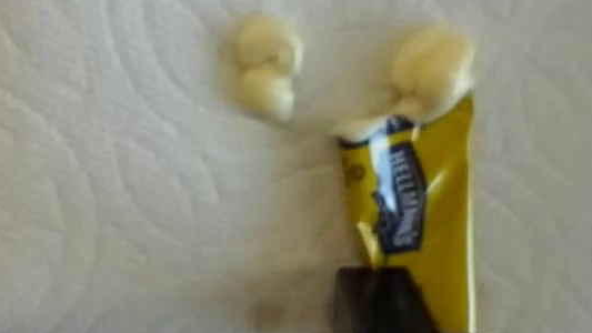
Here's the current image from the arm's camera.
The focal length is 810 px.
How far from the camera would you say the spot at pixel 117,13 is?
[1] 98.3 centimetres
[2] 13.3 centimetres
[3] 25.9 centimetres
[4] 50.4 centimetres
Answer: [2]
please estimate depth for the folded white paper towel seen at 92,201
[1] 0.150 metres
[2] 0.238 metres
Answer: [1]
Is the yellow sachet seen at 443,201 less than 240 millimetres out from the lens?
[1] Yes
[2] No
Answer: [1]
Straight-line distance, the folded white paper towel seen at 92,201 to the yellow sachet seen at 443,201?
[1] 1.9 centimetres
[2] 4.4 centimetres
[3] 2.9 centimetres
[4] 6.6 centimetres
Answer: [4]
